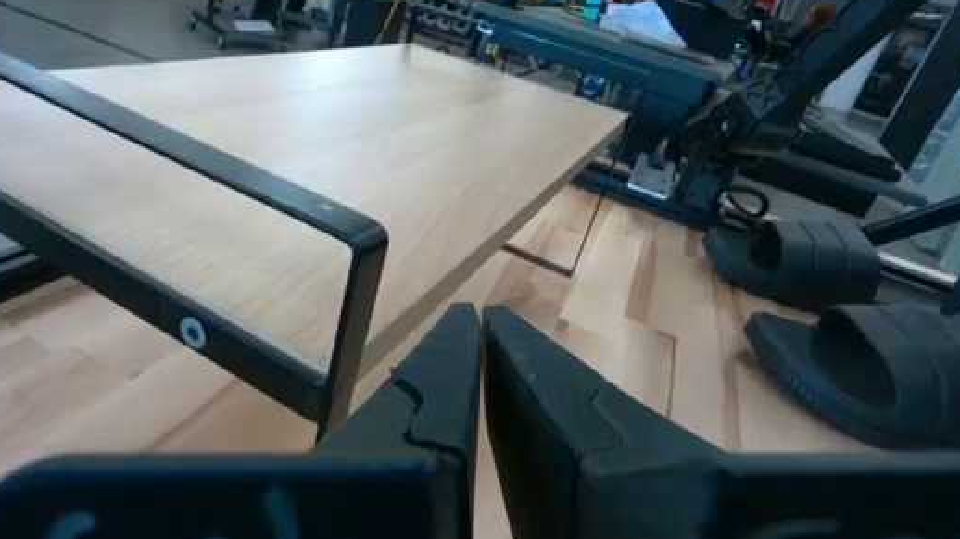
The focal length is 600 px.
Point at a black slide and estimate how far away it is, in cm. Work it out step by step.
Pixel: (805, 263)
Endpoints: (790, 304), (793, 222)
Size in the image = √((793 - 790)² + (304 - 222)²) = 82 px
Actual size ≈ 7.6 cm
Depth = focal length · actual size / size in the image = 600 · 7.6 / 82 = 55.6 cm
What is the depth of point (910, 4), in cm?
52.8
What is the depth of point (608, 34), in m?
0.965
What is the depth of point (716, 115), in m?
0.660
